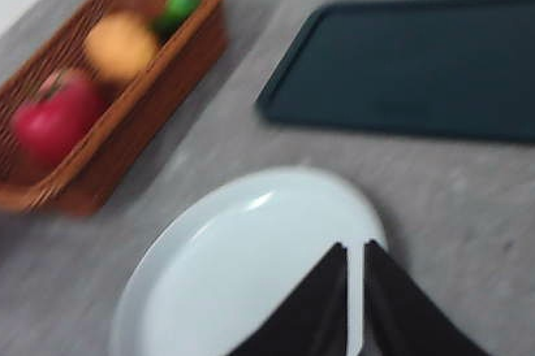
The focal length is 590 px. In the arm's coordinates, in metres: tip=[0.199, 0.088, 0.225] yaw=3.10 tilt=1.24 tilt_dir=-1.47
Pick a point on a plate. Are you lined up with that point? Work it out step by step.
Plate: pixel (228, 261)
Spot straight below the gripper: below the picture
Gap right in the picture ≈ -0.170 m
Gap up in the picture ≈ 0.165 m
Picture right, in the arm's axes = (cos(yaw), sin(yaw)) = (cos(3.10), sin(3.10)) = (-0.999, 0.042)
Picture up, in the arm's axes = (-sin(yaw), cos(yaw)) = (-0.042, -0.999)
Move = gap right × picture right + gap up × picture up = -0.170 × (-0.999, 0.042) + 0.165 × (-0.042, -0.999) = (0.163, -0.172) m
New position = tip + move = (0.199, 0.088) + (0.163, -0.172) = (0.362, -0.084) m
Length of the move = √(0.163² + (-0.172)²) = 0.237 m
Lined up (within 0.02 m)? 0.237 ≥ 0.02, so no
